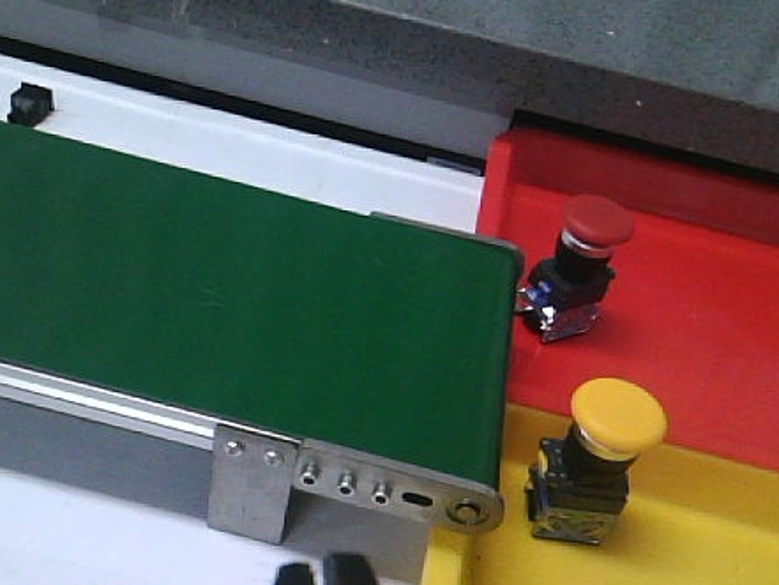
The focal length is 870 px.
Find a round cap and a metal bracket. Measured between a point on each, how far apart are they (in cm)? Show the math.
Round cap: pixel (619, 417), depth: about 34.7 cm
Metal bracket: pixel (255, 462), depth: about 34.0 cm
Difference in the image plane: about 14.5 cm
Depth difference = 34.7 - 34.0 = 0.7 cm
Distance = sqrt(difference in the image plane^2 + depth difference^2) = sqrt(14.5^2 + 0.7^2) = 14.5 cm
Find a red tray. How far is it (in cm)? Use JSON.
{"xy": [744, 311], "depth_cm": 53.2}
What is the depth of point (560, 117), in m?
0.551
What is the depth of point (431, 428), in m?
0.342
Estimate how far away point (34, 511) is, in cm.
37.3
